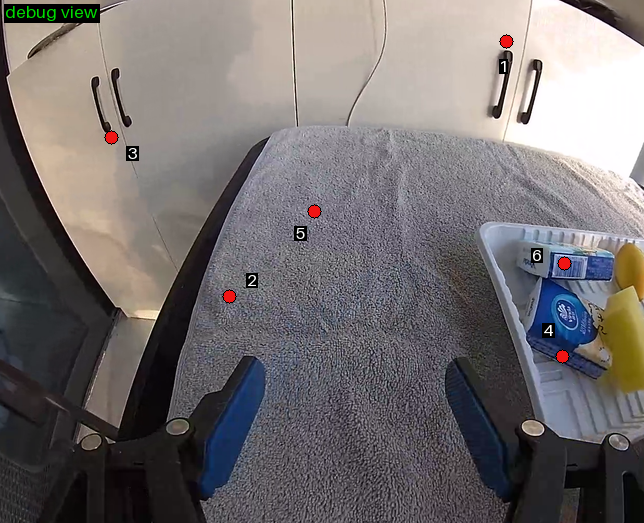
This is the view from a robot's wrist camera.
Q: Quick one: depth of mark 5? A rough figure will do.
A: 301mm
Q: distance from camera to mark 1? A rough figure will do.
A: 369mm
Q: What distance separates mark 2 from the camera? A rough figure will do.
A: 229mm
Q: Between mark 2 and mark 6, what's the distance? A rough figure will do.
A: 248mm
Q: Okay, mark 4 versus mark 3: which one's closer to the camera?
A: mark 4
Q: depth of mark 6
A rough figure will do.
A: 184mm
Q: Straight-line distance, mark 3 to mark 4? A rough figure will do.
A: 805mm
